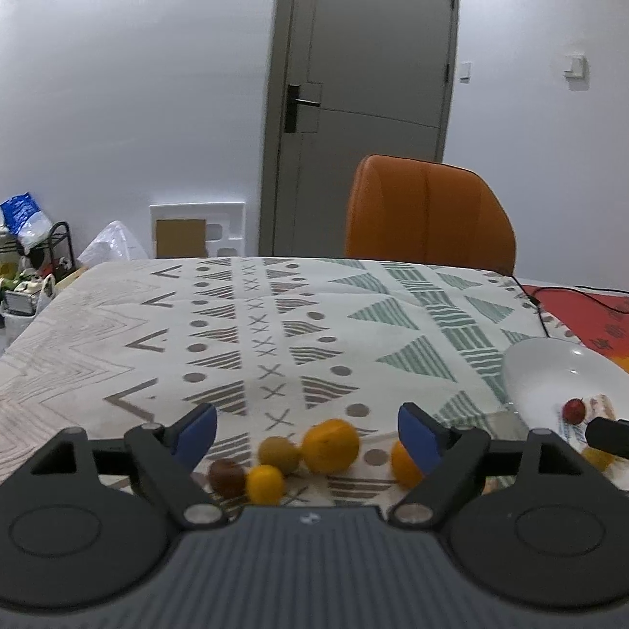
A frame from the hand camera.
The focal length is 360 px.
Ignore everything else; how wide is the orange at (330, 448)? 3.7 cm
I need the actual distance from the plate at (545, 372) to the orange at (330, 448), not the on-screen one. 25.0 cm
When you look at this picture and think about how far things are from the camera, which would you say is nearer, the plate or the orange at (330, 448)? the orange
